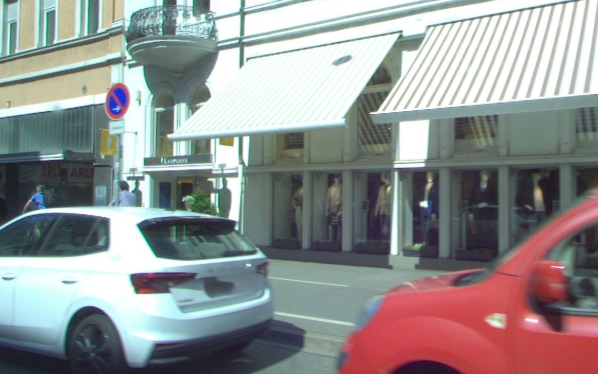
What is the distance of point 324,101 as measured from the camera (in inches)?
382

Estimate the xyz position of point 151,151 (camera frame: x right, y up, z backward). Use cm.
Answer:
(-433, 102, -1588)

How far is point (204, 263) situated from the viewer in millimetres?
4383

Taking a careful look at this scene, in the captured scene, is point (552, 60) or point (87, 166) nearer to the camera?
point (552, 60)

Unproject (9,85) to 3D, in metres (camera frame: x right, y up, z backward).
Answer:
(-10.92, 3.74, -21.03)

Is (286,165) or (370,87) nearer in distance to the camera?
(370,87)

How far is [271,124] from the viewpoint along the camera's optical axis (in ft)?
32.1

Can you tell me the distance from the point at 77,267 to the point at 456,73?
254 inches

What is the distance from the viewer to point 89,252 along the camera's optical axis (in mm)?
4492

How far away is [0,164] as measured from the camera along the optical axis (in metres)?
20.2

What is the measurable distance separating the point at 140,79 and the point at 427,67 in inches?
400

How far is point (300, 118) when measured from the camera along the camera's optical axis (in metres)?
9.51

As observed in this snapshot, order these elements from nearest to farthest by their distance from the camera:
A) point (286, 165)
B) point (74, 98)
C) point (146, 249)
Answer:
point (146, 249) < point (286, 165) < point (74, 98)

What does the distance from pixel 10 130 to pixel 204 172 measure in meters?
9.37

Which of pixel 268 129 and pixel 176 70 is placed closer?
pixel 268 129

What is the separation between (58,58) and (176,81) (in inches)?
251

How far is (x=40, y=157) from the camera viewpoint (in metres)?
17.3

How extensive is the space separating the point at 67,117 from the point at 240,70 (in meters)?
8.21

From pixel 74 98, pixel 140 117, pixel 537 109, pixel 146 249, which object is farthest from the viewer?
pixel 74 98

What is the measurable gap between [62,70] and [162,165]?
626 centimetres

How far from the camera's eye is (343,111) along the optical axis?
29.6 ft

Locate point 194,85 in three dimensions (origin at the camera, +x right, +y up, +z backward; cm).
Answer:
(-289, 277, -1480)

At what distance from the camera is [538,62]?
25.0 feet
